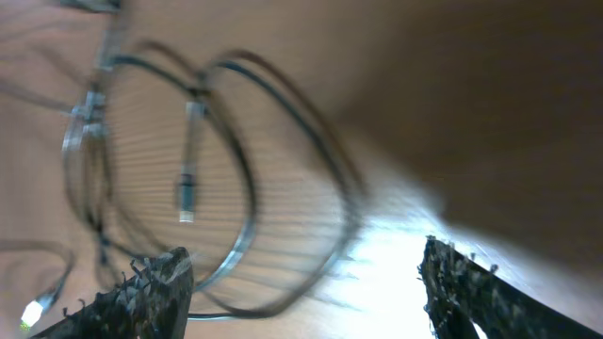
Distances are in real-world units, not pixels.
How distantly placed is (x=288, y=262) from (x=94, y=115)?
0.17 metres

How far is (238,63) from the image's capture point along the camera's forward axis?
0.472 feet

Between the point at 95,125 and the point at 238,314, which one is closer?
the point at 238,314

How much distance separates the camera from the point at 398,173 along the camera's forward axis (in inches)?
4.56

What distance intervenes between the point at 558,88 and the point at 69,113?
0.29m

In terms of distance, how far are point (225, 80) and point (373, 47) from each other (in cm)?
7.3

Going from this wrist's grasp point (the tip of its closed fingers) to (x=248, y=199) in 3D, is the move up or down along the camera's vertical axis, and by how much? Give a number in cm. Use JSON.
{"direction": "up", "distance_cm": 1.9}

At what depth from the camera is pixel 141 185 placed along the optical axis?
0.20 metres

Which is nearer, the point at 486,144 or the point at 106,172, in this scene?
the point at 486,144

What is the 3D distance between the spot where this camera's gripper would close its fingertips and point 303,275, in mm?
53

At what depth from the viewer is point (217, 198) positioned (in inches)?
6.51

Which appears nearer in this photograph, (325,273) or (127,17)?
(325,273)

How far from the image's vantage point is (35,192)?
0.931ft

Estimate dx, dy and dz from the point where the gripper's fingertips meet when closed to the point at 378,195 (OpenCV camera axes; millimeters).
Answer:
(32, -24, 26)

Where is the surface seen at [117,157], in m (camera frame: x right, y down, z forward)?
(-0.123, -0.007, 0.206)

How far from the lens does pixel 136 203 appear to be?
20.4cm

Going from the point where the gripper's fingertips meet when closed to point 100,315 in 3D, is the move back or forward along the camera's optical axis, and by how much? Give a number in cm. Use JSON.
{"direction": "back", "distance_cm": 3.5}

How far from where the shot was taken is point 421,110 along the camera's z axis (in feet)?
0.35

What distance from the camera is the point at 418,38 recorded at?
10.5 cm

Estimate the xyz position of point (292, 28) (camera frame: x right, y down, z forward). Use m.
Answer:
(-0.003, -0.058, 0.127)

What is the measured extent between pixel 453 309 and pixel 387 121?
0.214 ft

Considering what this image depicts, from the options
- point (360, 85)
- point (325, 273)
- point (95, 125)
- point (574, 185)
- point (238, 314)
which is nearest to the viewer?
point (574, 185)

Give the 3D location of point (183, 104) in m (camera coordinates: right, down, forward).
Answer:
(-0.063, -0.035, 0.167)

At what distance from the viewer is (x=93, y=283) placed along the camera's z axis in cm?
25.5

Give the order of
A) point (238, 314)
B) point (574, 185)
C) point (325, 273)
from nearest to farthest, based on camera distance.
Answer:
point (574, 185), point (325, 273), point (238, 314)

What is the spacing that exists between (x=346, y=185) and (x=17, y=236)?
1.256 feet

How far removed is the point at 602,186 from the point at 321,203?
91mm
